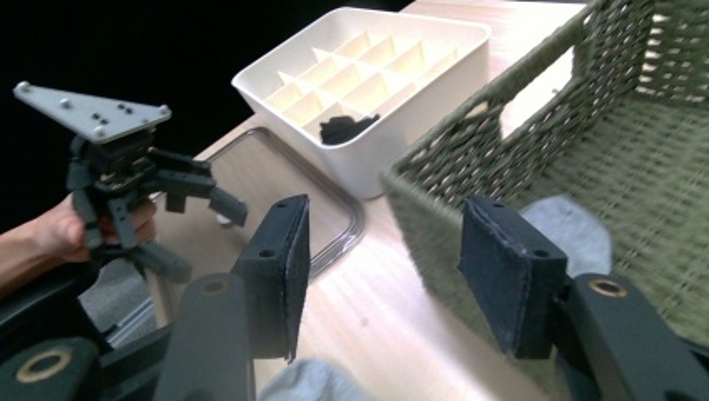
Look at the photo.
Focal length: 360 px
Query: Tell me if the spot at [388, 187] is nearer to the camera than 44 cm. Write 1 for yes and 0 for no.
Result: 1
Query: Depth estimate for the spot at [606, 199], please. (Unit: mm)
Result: About 256 mm from the camera.
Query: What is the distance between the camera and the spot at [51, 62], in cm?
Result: About 100.9 cm from the camera.
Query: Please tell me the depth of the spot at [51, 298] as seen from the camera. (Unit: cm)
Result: It's 37.3 cm away.
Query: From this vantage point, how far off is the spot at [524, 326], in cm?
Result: Close to 7.0 cm.
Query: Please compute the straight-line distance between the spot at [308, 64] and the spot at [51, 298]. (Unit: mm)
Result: Looks like 422 mm.
